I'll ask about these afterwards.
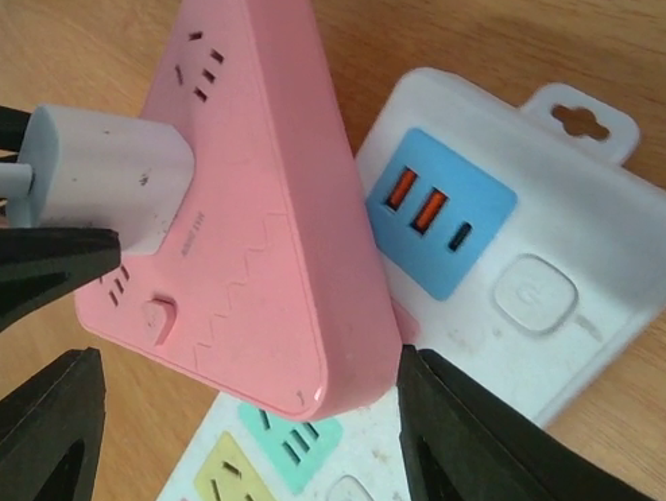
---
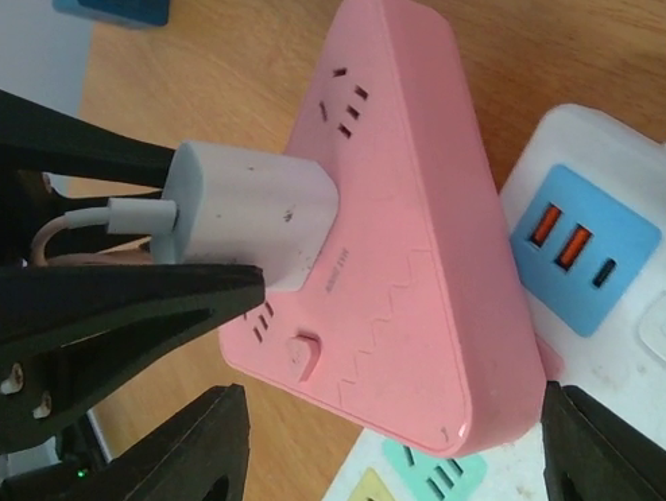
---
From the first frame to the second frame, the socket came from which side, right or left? left
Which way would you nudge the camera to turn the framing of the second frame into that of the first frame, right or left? right
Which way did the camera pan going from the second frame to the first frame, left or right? right
